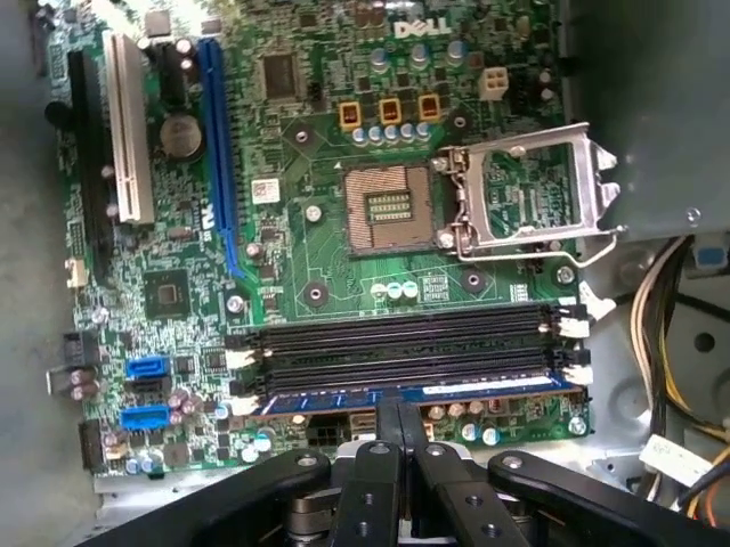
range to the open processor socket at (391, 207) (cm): 21.3
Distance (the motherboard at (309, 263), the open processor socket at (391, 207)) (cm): 4.7
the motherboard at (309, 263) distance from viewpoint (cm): 21.5
